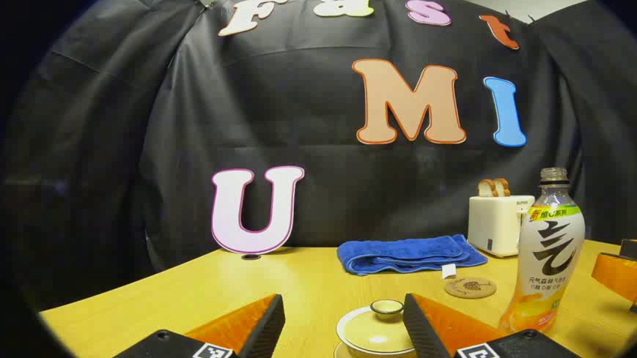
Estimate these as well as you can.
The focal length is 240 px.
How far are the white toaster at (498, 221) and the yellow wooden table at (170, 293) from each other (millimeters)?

It's about 663 millimeters.

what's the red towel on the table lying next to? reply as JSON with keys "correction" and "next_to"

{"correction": "the towel is blue, not red", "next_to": "the toaster"}

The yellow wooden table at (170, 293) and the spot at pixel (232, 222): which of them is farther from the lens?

The spot at pixel (232, 222), I'd say.

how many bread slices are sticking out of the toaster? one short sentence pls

Two slices of bread are sticking out of the toaster.

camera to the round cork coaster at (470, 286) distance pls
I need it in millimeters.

The camera is 282 millimeters from the round cork coaster at (470, 286).

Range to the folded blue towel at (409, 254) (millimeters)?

Somewhere near 460 millimeters.

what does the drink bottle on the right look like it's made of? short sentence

It looks like it's made of clear plastic.

